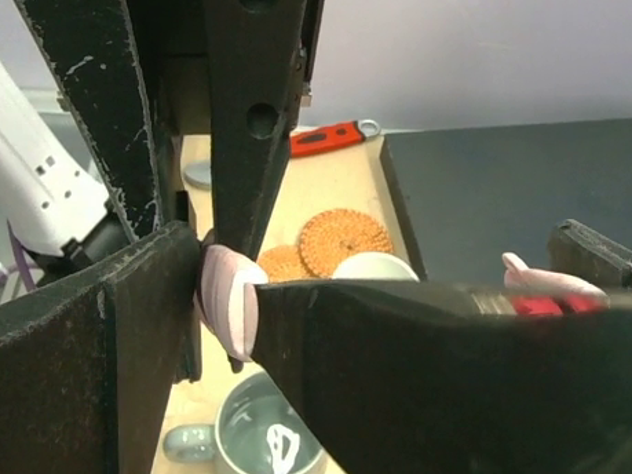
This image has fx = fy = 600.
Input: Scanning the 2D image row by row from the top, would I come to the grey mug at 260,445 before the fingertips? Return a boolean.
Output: False
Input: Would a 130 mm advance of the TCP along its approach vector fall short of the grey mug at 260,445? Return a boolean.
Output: False
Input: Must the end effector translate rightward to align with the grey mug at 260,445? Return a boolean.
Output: False
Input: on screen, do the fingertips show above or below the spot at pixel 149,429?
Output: Above
